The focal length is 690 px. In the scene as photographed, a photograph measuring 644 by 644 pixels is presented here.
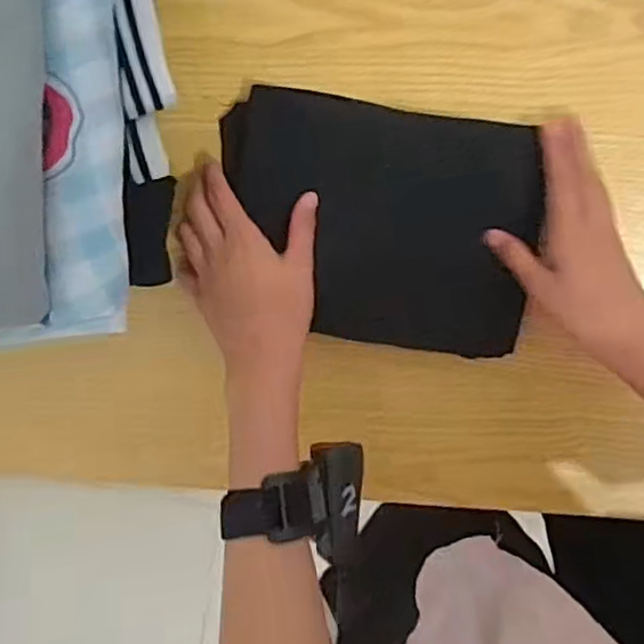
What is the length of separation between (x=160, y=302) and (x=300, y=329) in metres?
0.209

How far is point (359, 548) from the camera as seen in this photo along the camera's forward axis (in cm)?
73.4

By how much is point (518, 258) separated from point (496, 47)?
0.160 metres

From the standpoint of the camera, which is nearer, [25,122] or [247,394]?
[25,122]

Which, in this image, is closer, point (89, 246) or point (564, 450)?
point (89, 246)

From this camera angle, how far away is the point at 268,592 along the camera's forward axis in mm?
399

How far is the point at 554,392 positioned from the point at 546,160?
177 mm

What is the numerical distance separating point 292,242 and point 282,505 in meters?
0.169

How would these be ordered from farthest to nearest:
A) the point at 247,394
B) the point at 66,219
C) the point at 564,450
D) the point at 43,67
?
the point at 564,450 → the point at 247,394 → the point at 66,219 → the point at 43,67

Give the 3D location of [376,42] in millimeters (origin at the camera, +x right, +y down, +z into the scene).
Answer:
(40, -206, 484)

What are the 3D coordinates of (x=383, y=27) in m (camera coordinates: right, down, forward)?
(0.045, -0.216, 0.480)

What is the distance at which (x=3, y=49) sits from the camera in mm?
300

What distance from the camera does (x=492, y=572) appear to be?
20.79 inches

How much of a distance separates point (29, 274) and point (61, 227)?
0.028m

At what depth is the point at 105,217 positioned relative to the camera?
0.346 metres

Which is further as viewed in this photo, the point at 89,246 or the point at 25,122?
the point at 89,246

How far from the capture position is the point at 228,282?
45.8 cm

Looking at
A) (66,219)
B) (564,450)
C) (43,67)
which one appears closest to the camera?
(43,67)

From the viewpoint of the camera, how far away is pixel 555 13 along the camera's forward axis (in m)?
0.478

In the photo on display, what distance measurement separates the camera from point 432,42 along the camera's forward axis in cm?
48.3

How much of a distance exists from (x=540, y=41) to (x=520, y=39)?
15 millimetres

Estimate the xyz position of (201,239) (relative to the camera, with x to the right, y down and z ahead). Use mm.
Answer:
(-83, -58, 469)

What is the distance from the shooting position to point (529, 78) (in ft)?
1.602
